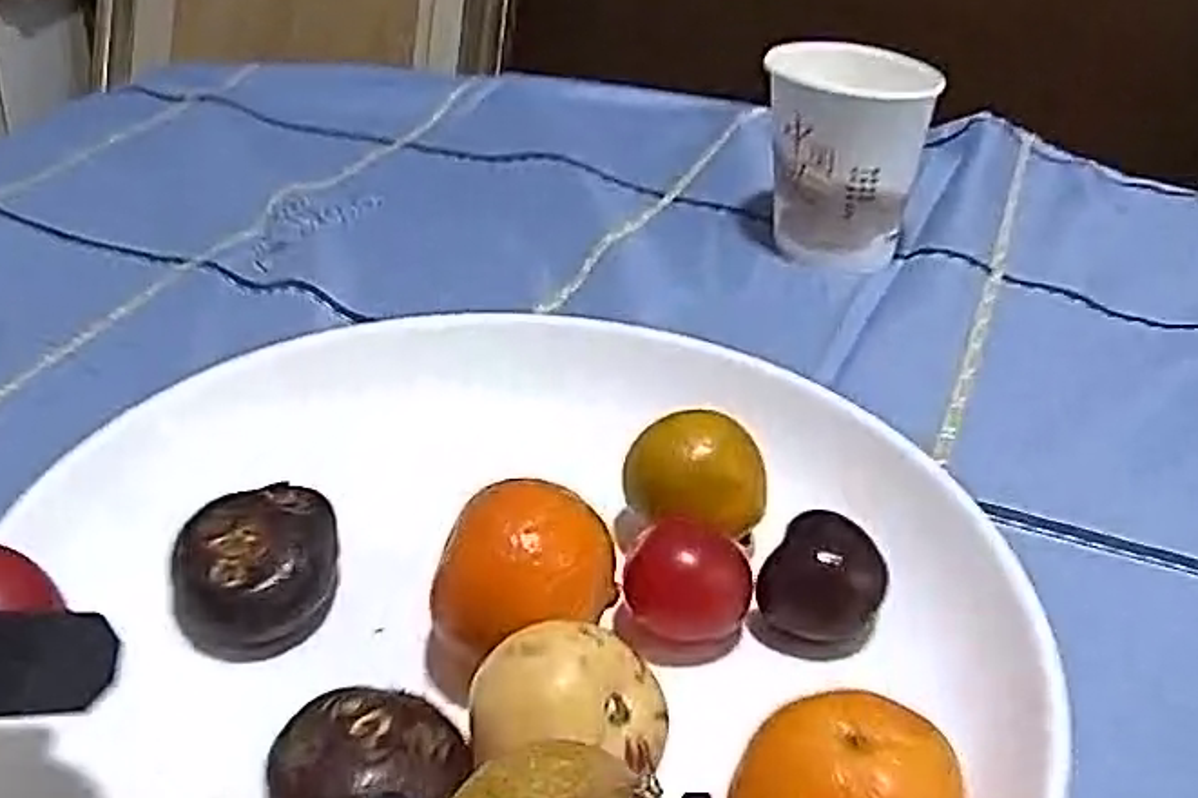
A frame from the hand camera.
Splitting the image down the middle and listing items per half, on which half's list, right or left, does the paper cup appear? right
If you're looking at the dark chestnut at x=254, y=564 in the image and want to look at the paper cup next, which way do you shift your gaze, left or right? right
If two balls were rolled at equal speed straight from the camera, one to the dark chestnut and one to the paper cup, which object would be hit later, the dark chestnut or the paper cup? the paper cup
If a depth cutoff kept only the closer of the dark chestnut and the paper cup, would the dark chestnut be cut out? no
